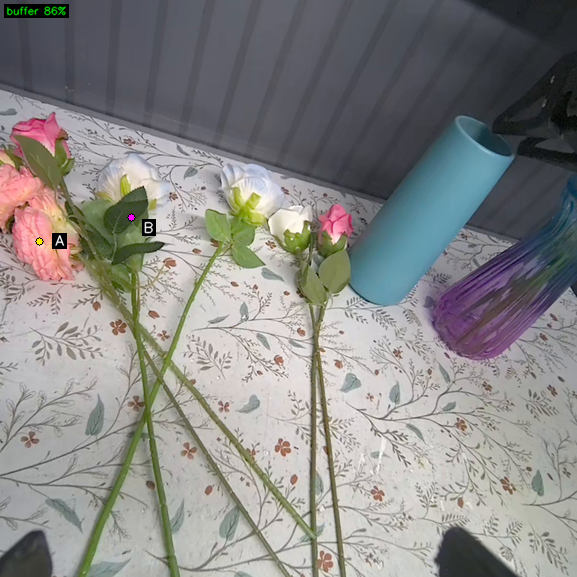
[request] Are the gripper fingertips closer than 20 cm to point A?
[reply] nope
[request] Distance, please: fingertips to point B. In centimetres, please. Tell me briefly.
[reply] My estimate: 38.2 cm.
